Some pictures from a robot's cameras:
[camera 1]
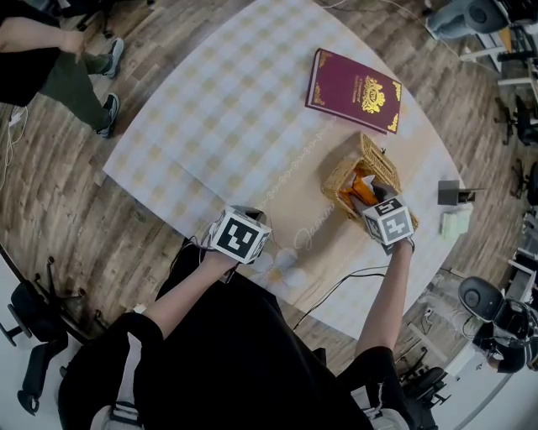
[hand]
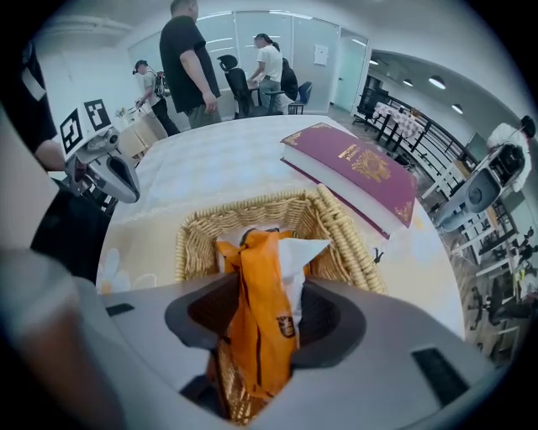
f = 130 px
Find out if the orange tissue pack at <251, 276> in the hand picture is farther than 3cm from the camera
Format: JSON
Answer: {"value": true}
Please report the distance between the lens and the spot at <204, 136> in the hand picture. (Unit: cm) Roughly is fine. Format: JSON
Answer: {"value_cm": 38}
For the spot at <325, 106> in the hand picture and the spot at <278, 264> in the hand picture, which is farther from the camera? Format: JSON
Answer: {"value": "spot at <325, 106> in the hand picture"}
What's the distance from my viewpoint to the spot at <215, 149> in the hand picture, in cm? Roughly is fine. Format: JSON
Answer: {"value_cm": 32}
